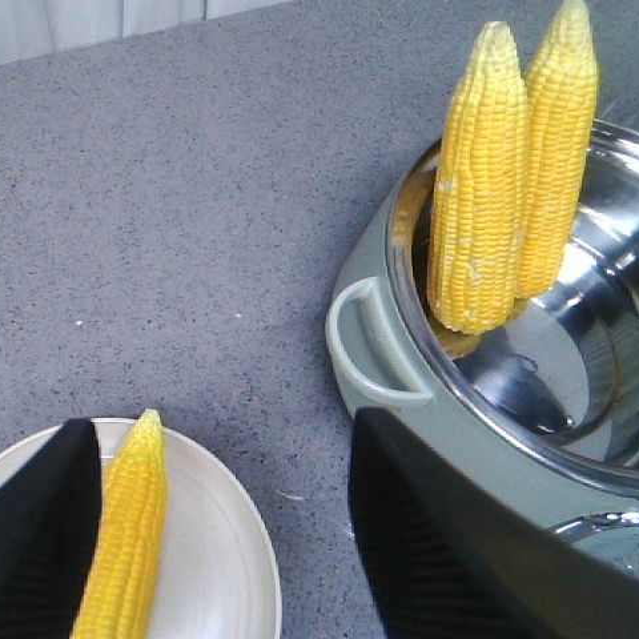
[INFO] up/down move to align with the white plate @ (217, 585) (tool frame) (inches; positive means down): 9
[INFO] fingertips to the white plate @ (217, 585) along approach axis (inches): 7
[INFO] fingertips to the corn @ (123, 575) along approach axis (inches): 6
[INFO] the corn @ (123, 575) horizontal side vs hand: left
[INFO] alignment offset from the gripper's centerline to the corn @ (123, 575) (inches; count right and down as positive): (-2, 7)
